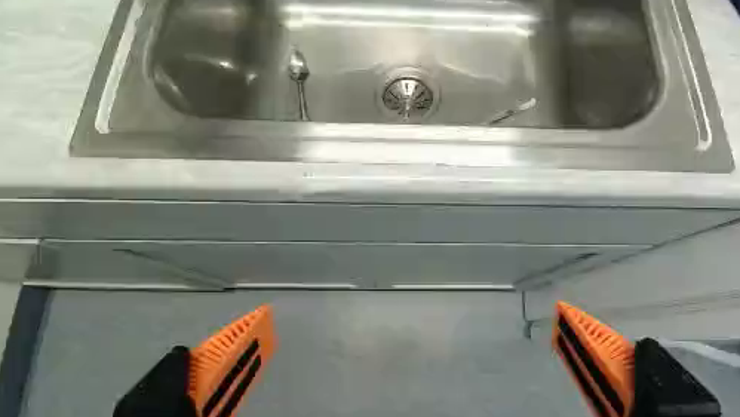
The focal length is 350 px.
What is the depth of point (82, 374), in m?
1.08
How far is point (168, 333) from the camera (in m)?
1.12
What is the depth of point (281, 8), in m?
0.60
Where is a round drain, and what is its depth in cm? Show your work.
Pixel: (408, 98)
Edges: (391, 78), (423, 117)
Span in pixels = √((423 − 391)² + (117 − 78)²) = 50 px
True span ≈ 9.1 cm
Depth = focal length × true span ÷ span in pixels = 350 × 9.1 ÷ 50 = 63.7 cm
